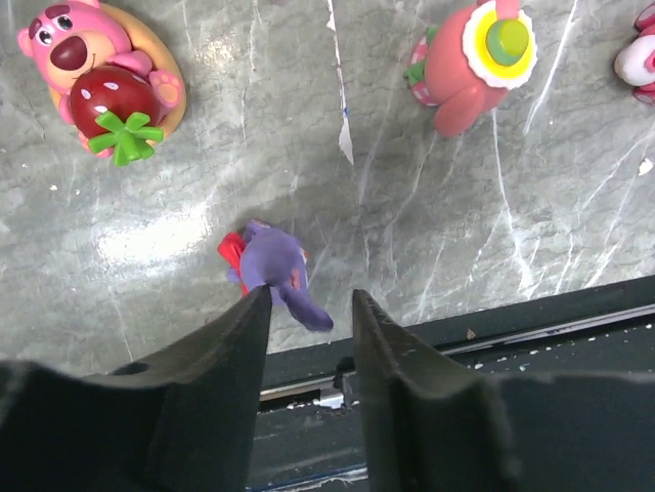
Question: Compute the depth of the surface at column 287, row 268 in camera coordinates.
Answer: Roughly 0.169 m.

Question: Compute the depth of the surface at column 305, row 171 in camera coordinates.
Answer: Roughly 0.210 m.

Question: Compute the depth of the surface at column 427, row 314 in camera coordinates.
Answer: Roughly 0.246 m.

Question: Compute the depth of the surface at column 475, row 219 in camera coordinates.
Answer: Roughly 0.230 m.

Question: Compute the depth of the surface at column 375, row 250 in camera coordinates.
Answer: Roughly 0.229 m.

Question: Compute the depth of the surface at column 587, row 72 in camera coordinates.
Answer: Roughly 0.211 m.

